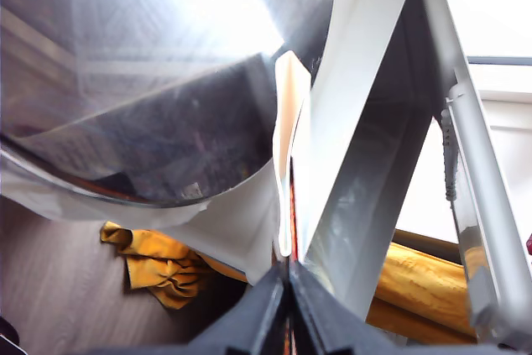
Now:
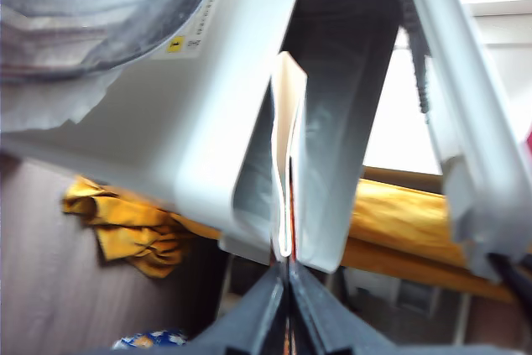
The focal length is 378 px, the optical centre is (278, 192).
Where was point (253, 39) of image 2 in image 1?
[322, 160]
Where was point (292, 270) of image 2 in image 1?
on the gripper
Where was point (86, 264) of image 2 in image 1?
[112, 291]
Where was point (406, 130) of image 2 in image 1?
[427, 201]
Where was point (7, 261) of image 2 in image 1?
[45, 282]
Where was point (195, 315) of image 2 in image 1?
hidden
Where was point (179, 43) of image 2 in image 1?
hidden
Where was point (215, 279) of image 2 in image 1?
hidden
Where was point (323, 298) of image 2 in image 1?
on the gripper
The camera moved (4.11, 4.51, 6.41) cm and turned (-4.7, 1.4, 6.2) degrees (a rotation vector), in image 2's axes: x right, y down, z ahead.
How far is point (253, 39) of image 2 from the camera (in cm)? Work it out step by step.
In image 1: (322, 160)
Lens distortion: small
Corrected for the turn = (322, 160) rotated by (4.7, -1.4, -6.2) degrees = (308, 125)
Shift in y = 125 - 39 = 86 px
Pixels from centre = 125 - 192 = -67 px
Depth = (focal length * move down - pixels from centre * move ahead) / shift = (378 * 4.51 - (-67) * 6.41) / 86 = (1704.78 - (-429.47)) / 86 = 2134.25 / 86 = 24.8 cm
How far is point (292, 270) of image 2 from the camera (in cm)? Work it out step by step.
In image 1: it moves with the camera, so can't triangulate
Depth ~ 12.0 cm
